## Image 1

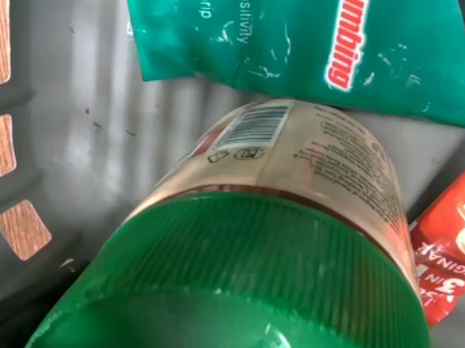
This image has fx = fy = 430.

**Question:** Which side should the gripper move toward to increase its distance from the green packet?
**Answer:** left

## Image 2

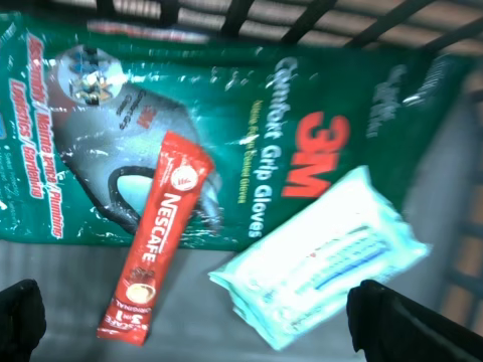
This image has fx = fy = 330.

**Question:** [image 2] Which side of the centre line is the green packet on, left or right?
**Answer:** left

